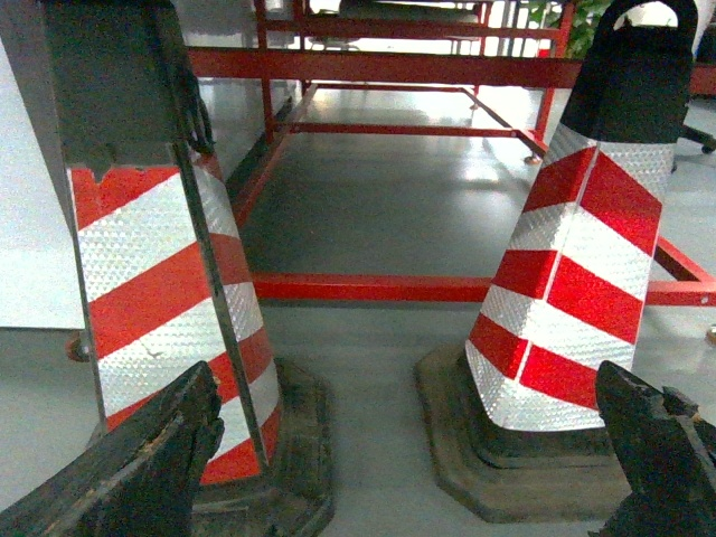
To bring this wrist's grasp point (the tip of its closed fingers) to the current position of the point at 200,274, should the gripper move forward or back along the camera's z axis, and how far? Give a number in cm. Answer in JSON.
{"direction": "forward", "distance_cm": 34.4}

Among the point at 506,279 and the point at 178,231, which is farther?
the point at 506,279

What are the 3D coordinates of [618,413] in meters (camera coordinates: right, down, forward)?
(0.051, 0.028, 0.092)

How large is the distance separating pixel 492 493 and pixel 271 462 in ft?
1.04

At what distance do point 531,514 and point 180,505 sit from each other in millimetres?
679

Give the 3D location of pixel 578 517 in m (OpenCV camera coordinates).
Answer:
(0.298, 0.344, 0.643)

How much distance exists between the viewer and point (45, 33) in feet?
1.15

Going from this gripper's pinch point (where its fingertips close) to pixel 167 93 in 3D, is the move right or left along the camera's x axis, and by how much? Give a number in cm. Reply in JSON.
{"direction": "left", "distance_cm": 17.9}

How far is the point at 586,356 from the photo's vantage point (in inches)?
23.71

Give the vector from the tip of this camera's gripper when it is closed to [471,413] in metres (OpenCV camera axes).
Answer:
(0.156, 0.199, 0.633)

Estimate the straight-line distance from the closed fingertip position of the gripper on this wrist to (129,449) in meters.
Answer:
0.06

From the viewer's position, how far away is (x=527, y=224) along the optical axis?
2.036 ft

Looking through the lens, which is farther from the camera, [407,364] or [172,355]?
[407,364]

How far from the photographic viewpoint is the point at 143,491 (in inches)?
2.71

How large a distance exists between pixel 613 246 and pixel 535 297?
10.8cm

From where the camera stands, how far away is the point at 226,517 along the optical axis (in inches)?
22.41

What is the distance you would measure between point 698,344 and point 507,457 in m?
0.61

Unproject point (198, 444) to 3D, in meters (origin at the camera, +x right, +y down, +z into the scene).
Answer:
(-0.032, 0.032, 0.085)

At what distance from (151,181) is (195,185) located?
0.04 metres

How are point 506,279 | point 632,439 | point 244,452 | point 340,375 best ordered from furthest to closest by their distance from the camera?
1. point 340,375
2. point 506,279
3. point 244,452
4. point 632,439

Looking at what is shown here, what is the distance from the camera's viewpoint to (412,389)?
0.85 metres

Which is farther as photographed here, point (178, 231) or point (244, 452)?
point (244, 452)

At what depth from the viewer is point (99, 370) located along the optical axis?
18.46 inches

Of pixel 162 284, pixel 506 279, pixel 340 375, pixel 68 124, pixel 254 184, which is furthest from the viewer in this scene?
pixel 254 184

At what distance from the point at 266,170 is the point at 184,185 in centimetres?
113.3

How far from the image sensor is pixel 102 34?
1.169ft

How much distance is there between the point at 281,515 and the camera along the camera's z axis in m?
0.58
